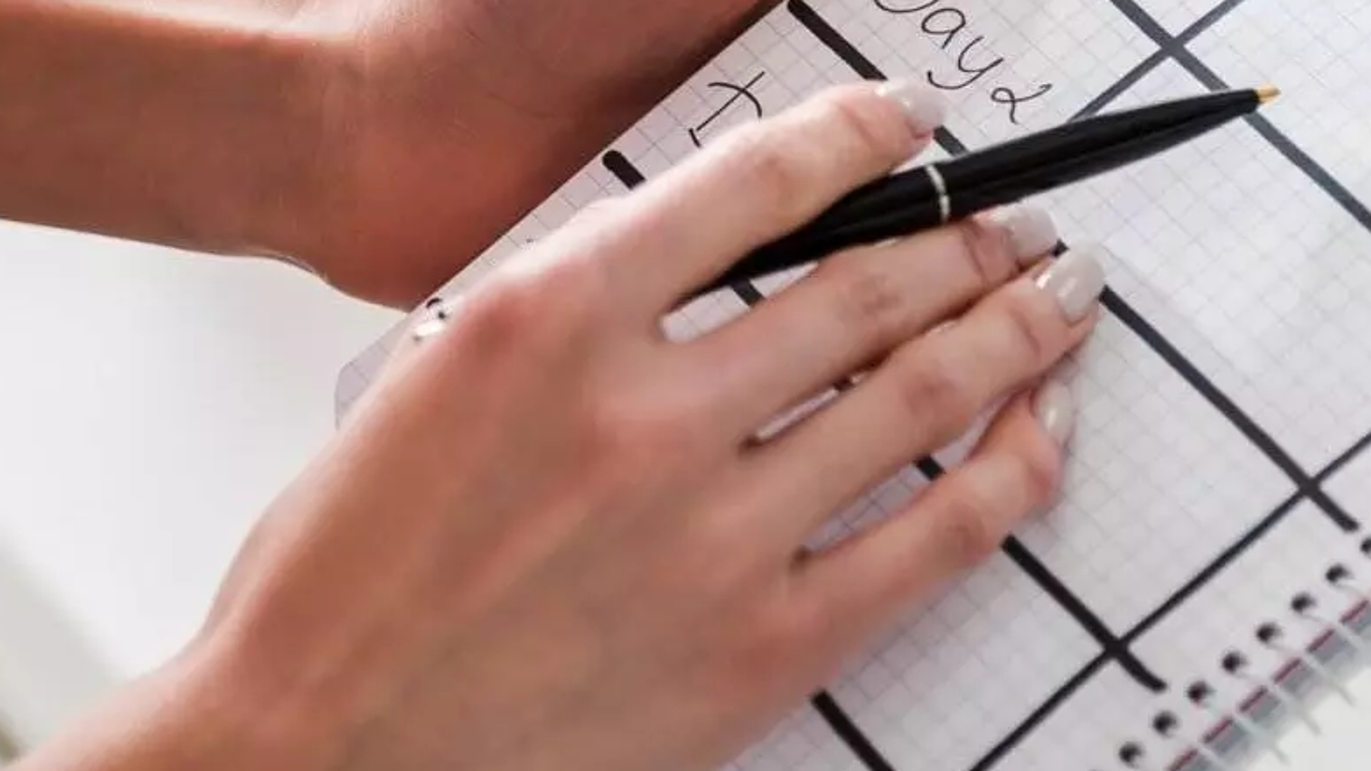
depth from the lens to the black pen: 27.9 inches
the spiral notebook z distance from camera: 28.0 inches
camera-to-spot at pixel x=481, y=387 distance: 25.8 inches
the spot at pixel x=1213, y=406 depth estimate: 27.5 inches
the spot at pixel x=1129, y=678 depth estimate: 26.8 inches
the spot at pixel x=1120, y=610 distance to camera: 27.0 inches
